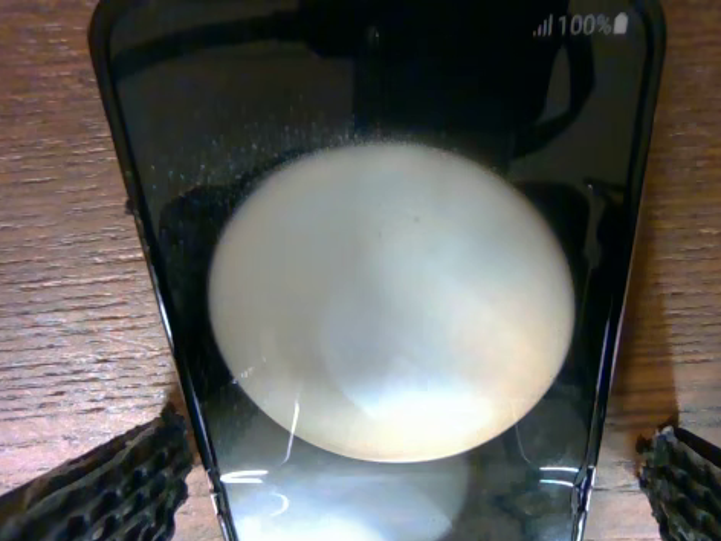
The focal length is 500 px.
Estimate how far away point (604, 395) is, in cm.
8.8
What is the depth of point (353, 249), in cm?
7.2
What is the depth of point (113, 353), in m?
0.090
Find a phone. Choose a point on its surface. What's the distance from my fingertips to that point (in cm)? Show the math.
Where the fingertips would meet: pixel (424, 451), depth ≈ 9.5 cm
Phone: pixel (249, 83), depth ≈ 6.5 cm
Forward = object depth - fingertip depth = 6.5 - 9.5 = -3.0 cm
Right of the fingertips ≈ -2.3 cm
Down from the fingertips ≈ -5.9 cm
Distance = √(forward² + right² + down²) = √((-3.0)² + (-2.3)² + (-5.9)²) = 7.0 cm
